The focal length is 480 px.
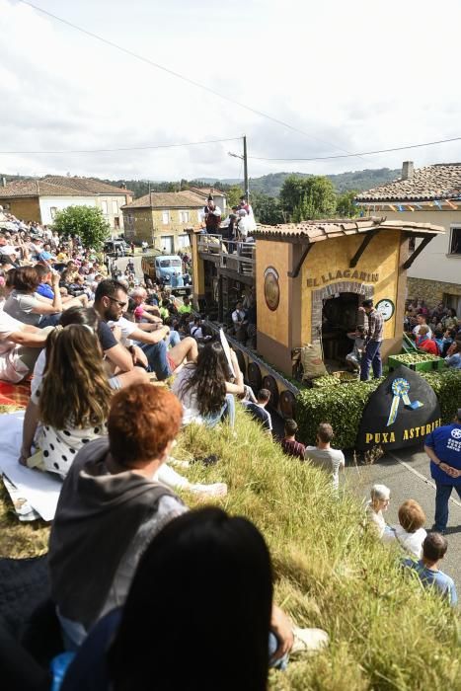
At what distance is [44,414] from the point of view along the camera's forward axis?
2.84m

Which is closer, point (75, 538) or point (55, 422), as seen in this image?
point (75, 538)

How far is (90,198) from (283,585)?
188ft

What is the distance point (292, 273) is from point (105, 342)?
6.78m

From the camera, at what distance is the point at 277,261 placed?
10930 millimetres

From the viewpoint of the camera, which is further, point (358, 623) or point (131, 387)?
point (358, 623)

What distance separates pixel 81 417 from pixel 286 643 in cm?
161

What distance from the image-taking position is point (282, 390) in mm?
10570

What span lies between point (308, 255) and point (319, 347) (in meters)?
2.06

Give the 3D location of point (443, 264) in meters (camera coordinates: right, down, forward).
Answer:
(8.26, -3.15, 18.45)

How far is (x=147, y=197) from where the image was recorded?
56844mm

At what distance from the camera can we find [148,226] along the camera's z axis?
5472 cm

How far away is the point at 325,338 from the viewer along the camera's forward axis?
1245 cm

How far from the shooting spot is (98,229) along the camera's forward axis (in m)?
40.1

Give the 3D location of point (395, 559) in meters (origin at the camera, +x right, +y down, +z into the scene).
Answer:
(1.19, 1.54, 3.43)

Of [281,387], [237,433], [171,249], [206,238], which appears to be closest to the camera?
[237,433]

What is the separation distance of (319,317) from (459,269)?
9994 mm

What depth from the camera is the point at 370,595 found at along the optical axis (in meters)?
2.87

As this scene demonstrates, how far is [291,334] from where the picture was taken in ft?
34.6

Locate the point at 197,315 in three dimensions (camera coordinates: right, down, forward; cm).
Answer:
(-122, -113, 1788)

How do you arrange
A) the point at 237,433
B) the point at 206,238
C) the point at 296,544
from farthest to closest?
1. the point at 206,238
2. the point at 237,433
3. the point at 296,544

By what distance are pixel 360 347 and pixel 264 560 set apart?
970 centimetres

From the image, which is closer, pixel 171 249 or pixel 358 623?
pixel 358 623
